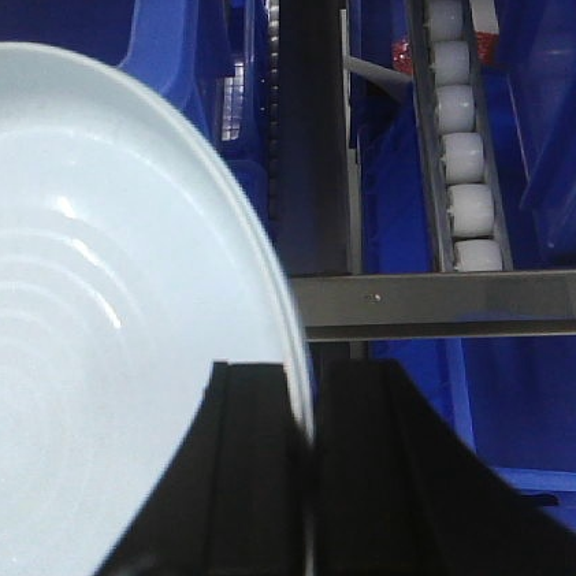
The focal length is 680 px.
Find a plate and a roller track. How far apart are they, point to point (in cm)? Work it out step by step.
Plate: at (30, 330), depth ≈ 15.7 cm
Roller track: at (460, 127), depth ≈ 40.7 cm
Gap in the image plane ≈ 17.7 cm
Depth gap = 40.7 - 15.7 = 25.0 cm
Distance = sqrt(gap in the image plane^2 + depth gap^2) = sqrt(17.7^2 + 25.0^2) = 30.6 cm
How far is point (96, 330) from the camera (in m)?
0.150
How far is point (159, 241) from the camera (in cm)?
14.6
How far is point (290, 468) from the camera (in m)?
0.088
